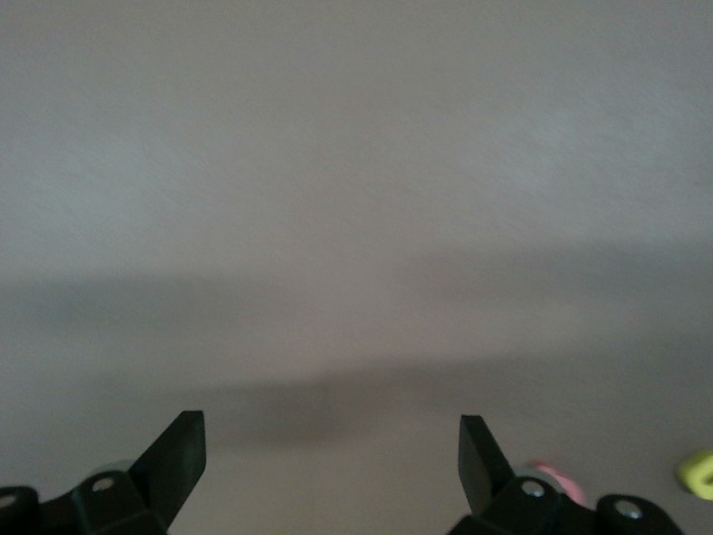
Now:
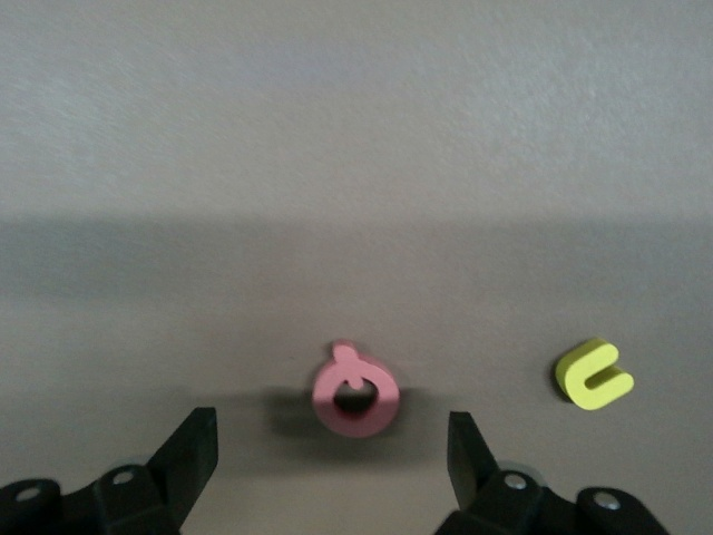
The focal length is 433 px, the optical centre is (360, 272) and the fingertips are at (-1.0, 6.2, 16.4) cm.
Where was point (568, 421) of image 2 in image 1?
[690, 506]
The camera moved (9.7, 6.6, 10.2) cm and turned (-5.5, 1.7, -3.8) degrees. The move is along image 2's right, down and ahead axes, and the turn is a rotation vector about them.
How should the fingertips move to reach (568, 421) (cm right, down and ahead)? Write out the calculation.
Match in image 1: (690, 506)
Lens distortion: small
With the camera's turn undone = (690, 506) rotated by (5.5, -1.7, 3.8) degrees = (642, 470)
Disparity in x = 642 - 568 = 74 px
Pixels from centre = 642 - 360 = 282 px
Depth = (focal length * move right - pixels from centre * move ahead) / disparity = (433 * 9.7 - 282 * 10.2) / 74 = (4200.1 - 2876.4) / 74 = 1323.7 / 74 = 17.9 cm
Right of the camera: about 8.7 cm
Down from the camera: about 6.2 cm
Offset = (right, down, depth) - fingertips = (8.7, 6.2, 17.9) - (-1.0, 6.2, 16.4) = (9.7, 0.0, 1.5) cm
If I closed now, would that point be between the fingertips? no
